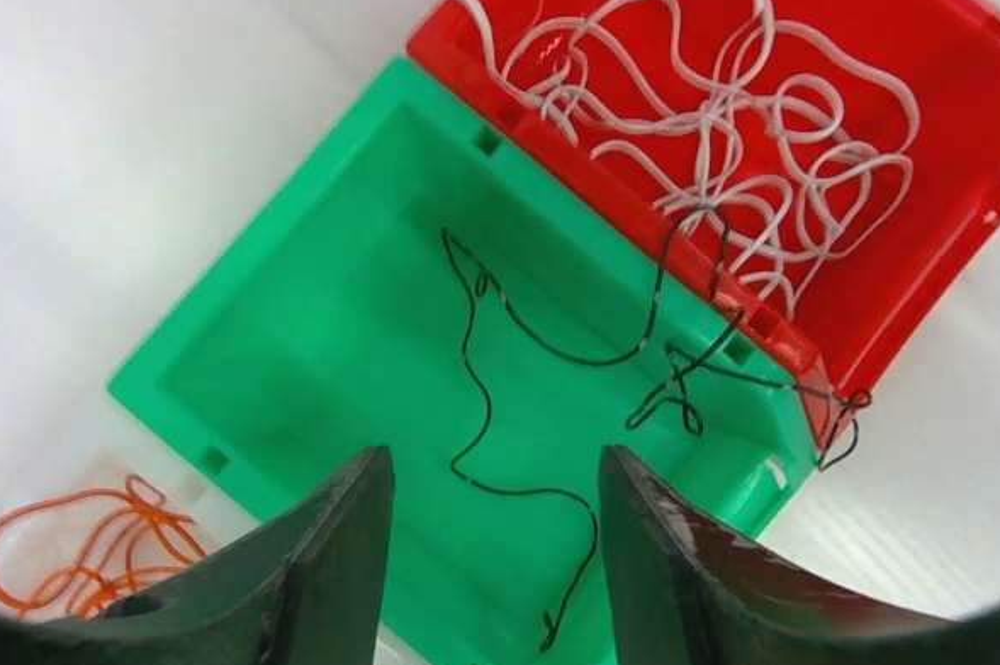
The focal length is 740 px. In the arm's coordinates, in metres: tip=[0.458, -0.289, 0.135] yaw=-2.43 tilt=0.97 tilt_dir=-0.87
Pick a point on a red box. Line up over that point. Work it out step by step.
Red box: at (898, 16)
Going straight down, the gripper lands at: (493, 445)
Gap right in the picture: about 0.124 m
Gap up in the picture: about 0.130 m
Picture right, in the arm's axes = (cos(yaw), sin(yaw)) = (cos(-2.43), sin(-2.43)) = (-0.757, -0.653)
Picture up, in the arm's axes = (-sin(yaw), cos(yaw)) = (0.653, -0.757)
Move = gap right * picture right + gap up * picture up = 0.124 * (-0.757, -0.653) + 0.130 * (0.653, -0.757) = (-0.009, -0.179) m
Target = tip + move = (0.458, -0.289) + (-0.009, -0.179) = (0.449, -0.468) m
Length of the move = sqrt((-0.009)^2 + (-0.179)^2) = 0.179 m
Lined up before moving (within 0.02 m)? 0.179 >= 0.02, so no
